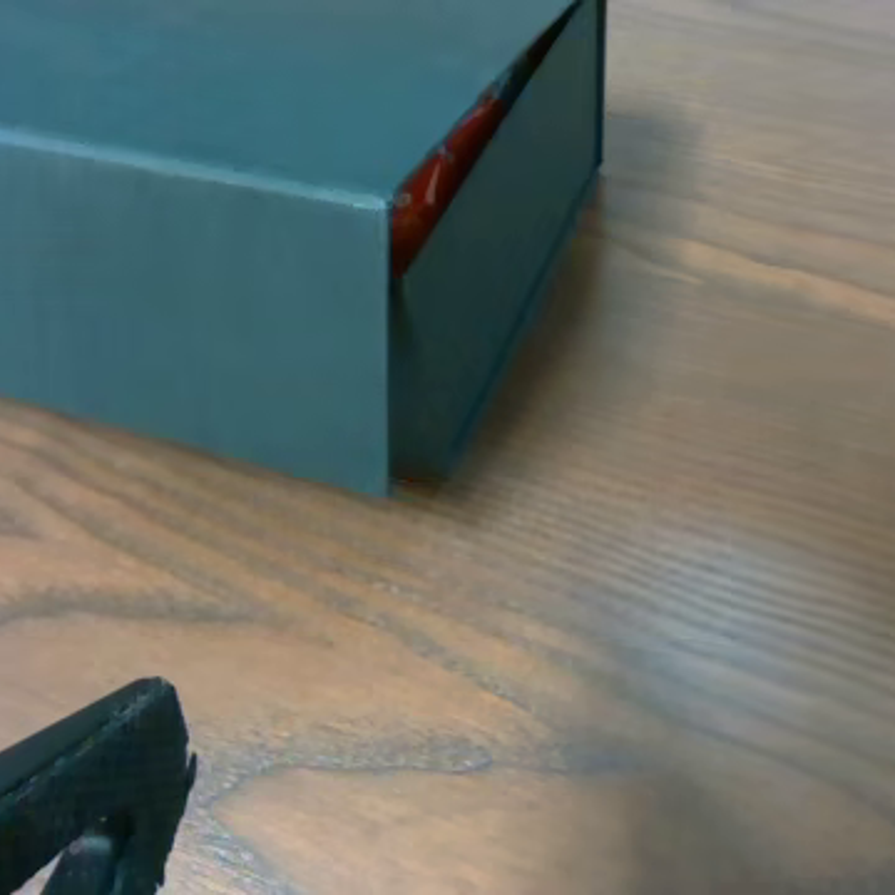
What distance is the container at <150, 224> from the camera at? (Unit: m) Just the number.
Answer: 0.193
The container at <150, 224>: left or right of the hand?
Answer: left
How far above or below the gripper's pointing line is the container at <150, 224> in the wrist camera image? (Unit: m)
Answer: up 0.039
